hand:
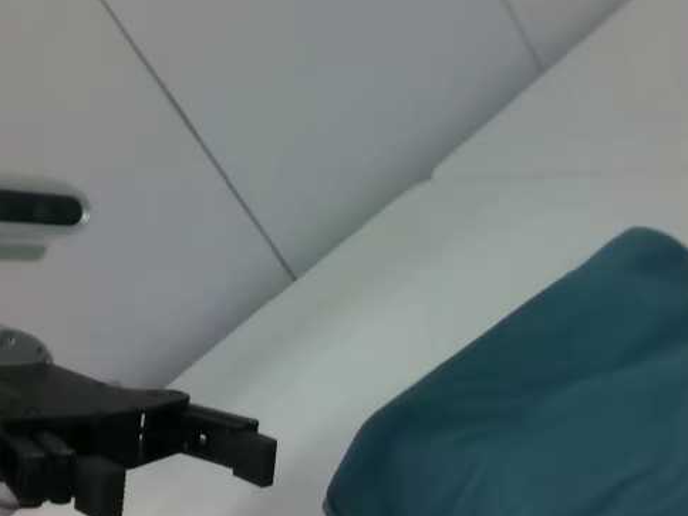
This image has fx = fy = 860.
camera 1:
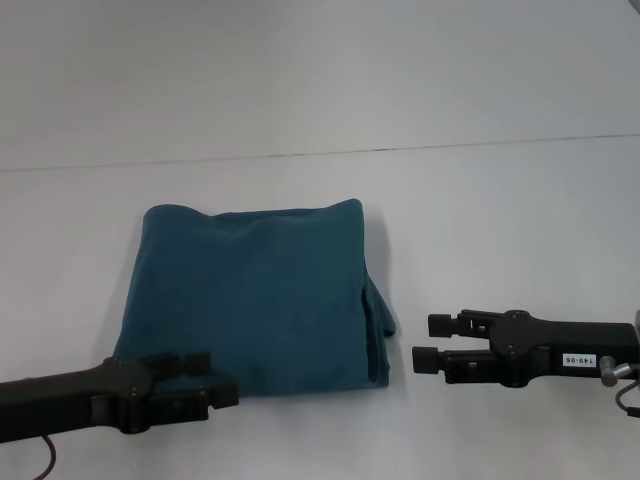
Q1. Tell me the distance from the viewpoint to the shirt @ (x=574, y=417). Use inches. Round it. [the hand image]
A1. Roughly 17 inches.

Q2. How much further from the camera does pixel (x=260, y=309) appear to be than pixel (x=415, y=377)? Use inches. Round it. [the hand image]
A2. Roughly 13 inches.

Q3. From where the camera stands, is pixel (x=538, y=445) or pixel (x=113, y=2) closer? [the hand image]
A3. Pixel (x=538, y=445).

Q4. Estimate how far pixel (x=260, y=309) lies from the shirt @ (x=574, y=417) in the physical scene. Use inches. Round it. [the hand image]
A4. Roughly 20 inches.

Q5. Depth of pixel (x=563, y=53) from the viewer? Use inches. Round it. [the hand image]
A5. Roughly 42 inches.

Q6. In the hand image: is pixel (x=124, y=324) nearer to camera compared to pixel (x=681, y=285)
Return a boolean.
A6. False

